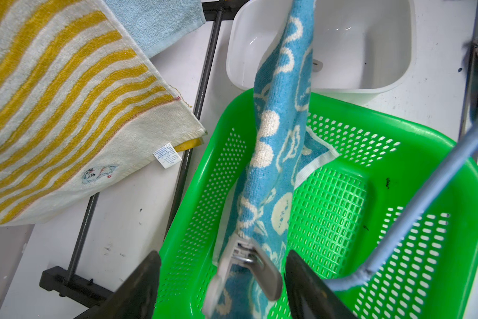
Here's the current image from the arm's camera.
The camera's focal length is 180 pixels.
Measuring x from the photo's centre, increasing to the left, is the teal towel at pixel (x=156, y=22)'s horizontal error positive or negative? positive
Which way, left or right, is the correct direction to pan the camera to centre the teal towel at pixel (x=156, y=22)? left
